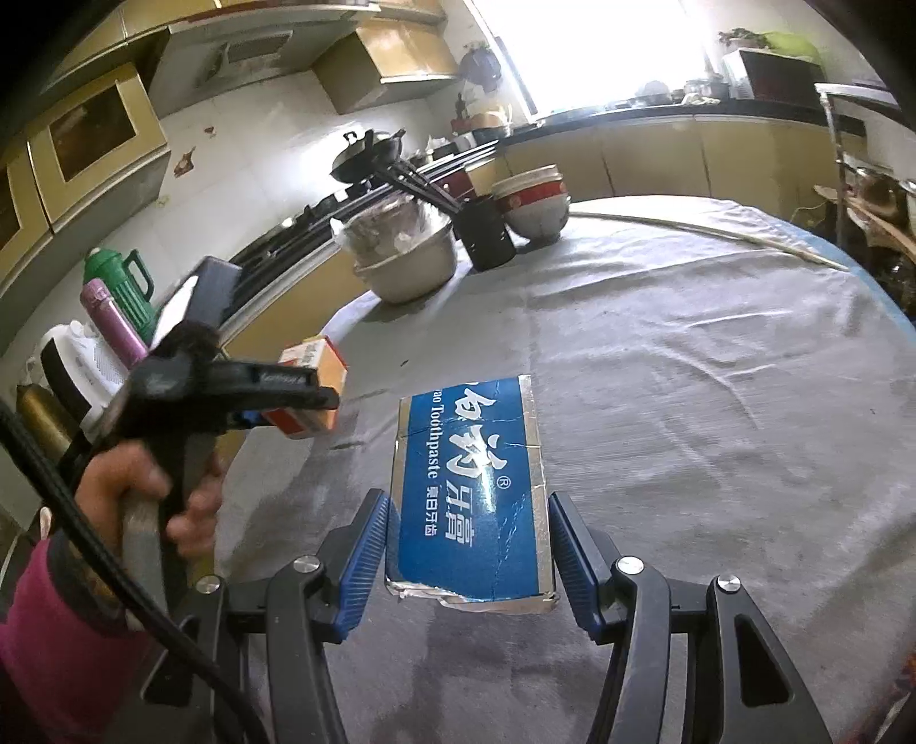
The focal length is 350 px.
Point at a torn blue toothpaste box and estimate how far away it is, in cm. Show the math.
Location: (476, 498)
Endpoints: (394, 506), (544, 491)
Size in pixels = √((544 - 394)² + (506 - 491)²) = 151 px
Actual size ≈ 5.1 cm
Distance = focal length × actual size / size in pixels = 350 × 5.1 / 151 = 11.8 cm
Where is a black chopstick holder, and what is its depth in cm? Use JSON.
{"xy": [487, 234], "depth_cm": 47.3}
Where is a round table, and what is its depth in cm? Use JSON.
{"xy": [716, 400], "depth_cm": 19.2}
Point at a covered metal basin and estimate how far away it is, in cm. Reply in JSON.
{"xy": [380, 232], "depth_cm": 45.4}
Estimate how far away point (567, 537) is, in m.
0.092
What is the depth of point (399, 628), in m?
0.174
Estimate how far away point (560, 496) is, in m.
0.108
